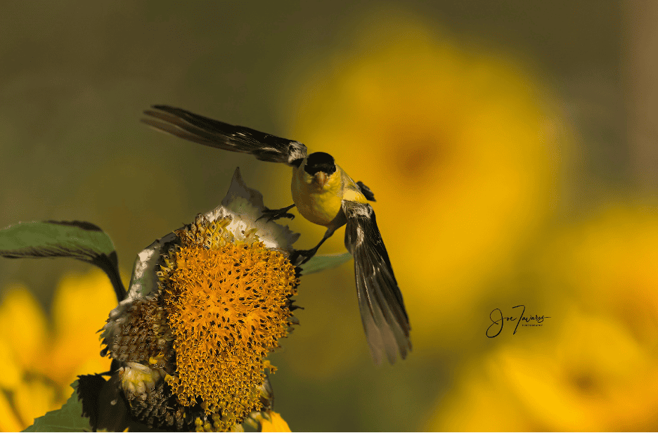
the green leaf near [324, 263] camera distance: 34 cm.
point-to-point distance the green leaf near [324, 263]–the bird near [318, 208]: 5 cm.
